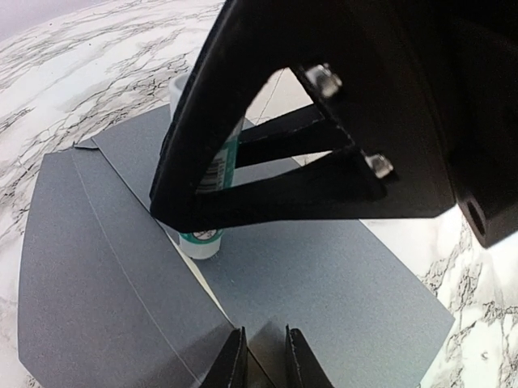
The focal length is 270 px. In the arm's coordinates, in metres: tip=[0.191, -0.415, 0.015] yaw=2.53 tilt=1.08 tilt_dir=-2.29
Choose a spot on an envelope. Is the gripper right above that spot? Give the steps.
Envelope: at (117, 313)
Going straight down, the gripper lands at: (264, 342)
Gap right in the image ≈ -0.060 m
Gap up in the image ≈ 0.007 m
Image right, in the arm's axes = (cos(yaw), sin(yaw)) = (cos(2.53), sin(2.53)) = (-0.819, 0.574)
Image up, in the arm's axes = (-sin(yaw), cos(yaw)) = (-0.574, -0.819)
Move = gap right · image right + gap up · image up = -0.060 · (-0.819, 0.574) + 0.007 · (-0.574, -0.819) = (0.045, -0.040) m
Target = tip + move = (0.191, -0.415) + (0.045, -0.040) = (0.236, -0.455) m
Distance to move = √(0.045² + (-0.040)²) = 0.060 m
Lined up (within 0.02 m)? 0.060 ≥ 0.02, so no
